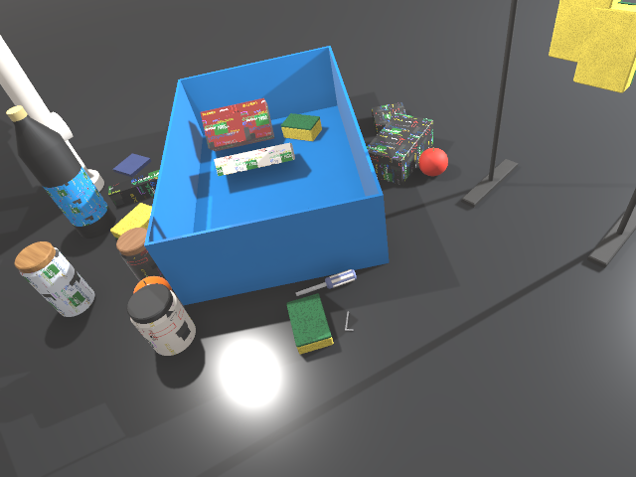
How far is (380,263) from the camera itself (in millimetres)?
851

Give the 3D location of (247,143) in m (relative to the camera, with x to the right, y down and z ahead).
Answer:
(-0.185, -0.251, 1.198)

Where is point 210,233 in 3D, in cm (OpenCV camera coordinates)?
(-17.7, -0.9, 74.3)

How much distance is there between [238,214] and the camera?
101.9 centimetres

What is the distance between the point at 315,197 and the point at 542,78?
0.707m

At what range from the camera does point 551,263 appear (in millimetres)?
791

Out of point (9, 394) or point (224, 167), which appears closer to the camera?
point (9, 394)

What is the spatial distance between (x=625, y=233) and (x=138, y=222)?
0.968 meters

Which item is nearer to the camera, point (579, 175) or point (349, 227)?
point (349, 227)

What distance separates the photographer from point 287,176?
108.4 cm

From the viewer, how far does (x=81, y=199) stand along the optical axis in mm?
983

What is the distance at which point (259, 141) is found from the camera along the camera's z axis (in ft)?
3.958

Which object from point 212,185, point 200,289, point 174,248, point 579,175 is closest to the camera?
point 174,248

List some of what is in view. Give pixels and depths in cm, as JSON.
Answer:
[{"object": "bottle", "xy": [61, 175], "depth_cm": 93.1}, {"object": "jar", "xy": [55, 278], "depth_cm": 81.9}, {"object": "screwdriver", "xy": [333, 281], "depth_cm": 81.9}, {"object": "tile", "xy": [132, 165], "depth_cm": 122.1}]

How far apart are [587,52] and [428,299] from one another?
0.444 metres

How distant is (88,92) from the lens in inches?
63.80

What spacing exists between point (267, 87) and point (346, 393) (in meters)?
0.837

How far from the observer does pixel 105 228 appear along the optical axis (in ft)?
3.452
